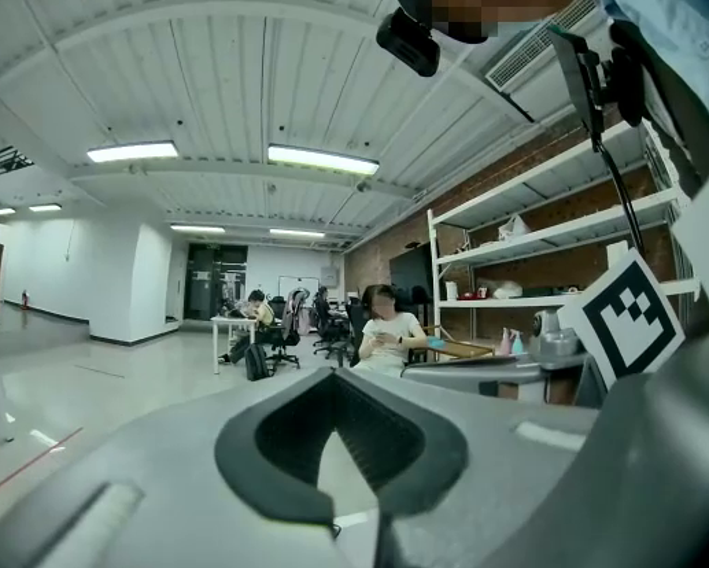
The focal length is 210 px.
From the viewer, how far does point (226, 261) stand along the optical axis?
4665 mm

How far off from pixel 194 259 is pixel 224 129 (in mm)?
4097

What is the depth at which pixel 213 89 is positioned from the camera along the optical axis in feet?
3.75

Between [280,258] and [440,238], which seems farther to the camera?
[280,258]

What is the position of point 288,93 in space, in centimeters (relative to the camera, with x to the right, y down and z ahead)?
(-56.2, -173.5, 138.5)

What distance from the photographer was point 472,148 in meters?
2.20

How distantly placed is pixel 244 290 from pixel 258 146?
3478 mm

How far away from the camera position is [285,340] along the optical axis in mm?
2877

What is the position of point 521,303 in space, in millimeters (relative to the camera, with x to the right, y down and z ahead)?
(1142, 152, 1236)

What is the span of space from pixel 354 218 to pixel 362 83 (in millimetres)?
3256

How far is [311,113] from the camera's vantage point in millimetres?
1656

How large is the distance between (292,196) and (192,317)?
4.01m

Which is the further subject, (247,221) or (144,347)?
(247,221)

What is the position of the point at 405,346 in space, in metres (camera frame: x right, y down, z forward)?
(0.363, 0.445, 1.454)

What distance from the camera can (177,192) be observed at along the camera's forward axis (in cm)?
271.3

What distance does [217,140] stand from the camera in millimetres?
1797

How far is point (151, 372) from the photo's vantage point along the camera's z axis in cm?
181.1

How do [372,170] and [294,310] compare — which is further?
[294,310]

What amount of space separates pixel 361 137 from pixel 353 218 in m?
2.53

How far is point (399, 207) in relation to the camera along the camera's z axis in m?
3.72

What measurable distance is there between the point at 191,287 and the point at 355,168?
196.55 inches

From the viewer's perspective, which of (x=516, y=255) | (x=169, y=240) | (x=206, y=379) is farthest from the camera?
(x=169, y=240)

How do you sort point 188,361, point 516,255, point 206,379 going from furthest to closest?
1. point 188,361
2. point 206,379
3. point 516,255
